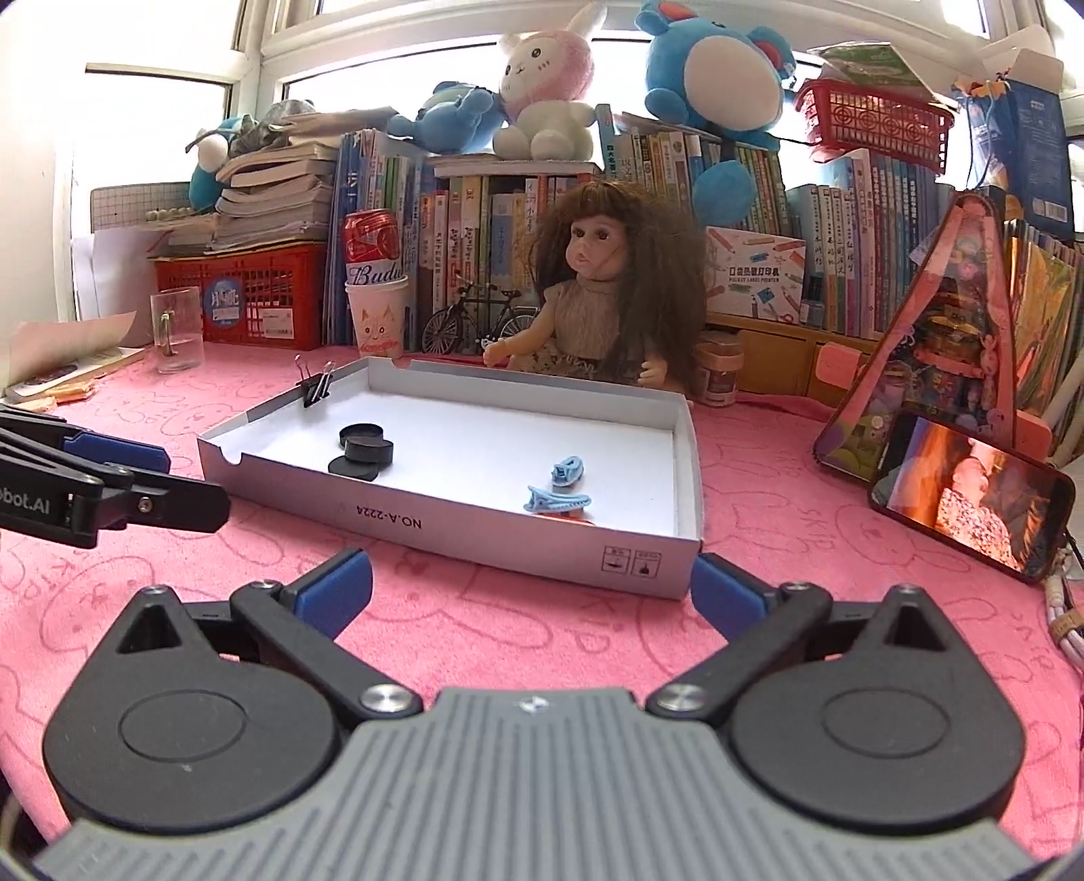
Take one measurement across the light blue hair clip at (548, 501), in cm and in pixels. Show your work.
Real size: about 3.2 cm
Edges: (529, 499), (584, 507)
Apparent size = sqrt((584 - 529)^2 + (507 - 499)^2) = 56 px
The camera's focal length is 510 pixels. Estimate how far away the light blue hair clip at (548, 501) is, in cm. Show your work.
Depth = focal length * real size / apparent size = 510 * 3.2 / 56 = 29.1 cm
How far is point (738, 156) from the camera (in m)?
0.502
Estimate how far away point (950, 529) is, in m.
0.264
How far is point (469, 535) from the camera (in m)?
0.239
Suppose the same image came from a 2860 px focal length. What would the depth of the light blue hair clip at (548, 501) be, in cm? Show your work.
Depth = focal length * real size / apparent size = 2860 * 3.2 / 56 = 163.4 cm
